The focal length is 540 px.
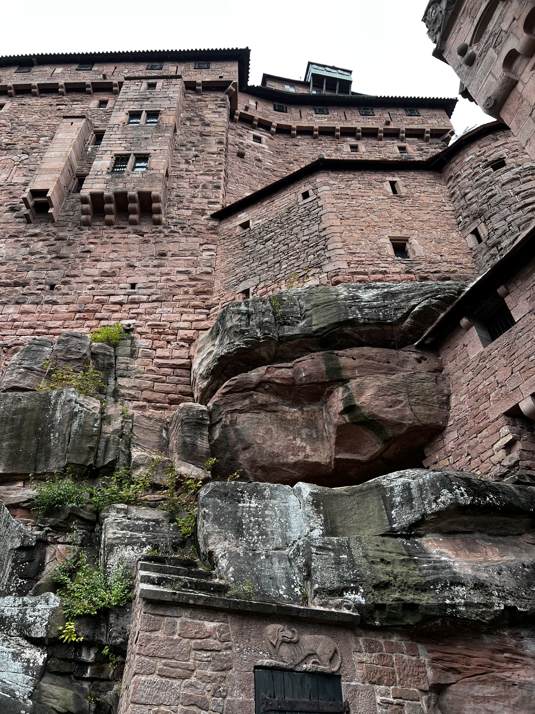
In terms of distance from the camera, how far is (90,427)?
8.00m

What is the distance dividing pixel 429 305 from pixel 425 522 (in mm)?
4337

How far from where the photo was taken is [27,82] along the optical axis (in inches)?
755

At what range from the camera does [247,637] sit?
464 centimetres

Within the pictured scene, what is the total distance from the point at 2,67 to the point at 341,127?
13.0 m

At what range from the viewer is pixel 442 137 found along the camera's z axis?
19.6 m

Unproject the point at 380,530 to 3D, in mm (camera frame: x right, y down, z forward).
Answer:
(1200, 1836, 5750)

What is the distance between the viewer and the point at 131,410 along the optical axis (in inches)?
368

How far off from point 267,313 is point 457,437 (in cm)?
365

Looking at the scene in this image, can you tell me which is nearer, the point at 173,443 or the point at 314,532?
the point at 314,532

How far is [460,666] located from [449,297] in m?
5.82

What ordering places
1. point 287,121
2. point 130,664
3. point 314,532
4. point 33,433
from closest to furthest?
1. point 130,664
2. point 314,532
3. point 33,433
4. point 287,121

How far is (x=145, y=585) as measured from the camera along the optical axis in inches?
184

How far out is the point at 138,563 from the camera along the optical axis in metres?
5.21

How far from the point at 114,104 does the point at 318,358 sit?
14174 mm

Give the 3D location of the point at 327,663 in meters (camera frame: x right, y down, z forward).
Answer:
(0.52, 2.65, 4.69)

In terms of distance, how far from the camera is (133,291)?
40.4 feet

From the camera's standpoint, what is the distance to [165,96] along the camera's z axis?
17.1 m

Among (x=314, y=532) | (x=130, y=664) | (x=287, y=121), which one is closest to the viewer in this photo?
(x=130, y=664)

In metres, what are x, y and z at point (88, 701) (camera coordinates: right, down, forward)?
(-1.73, 3.33, 5.24)

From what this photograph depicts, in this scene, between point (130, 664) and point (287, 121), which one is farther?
point (287, 121)

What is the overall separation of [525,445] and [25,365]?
25.3 ft
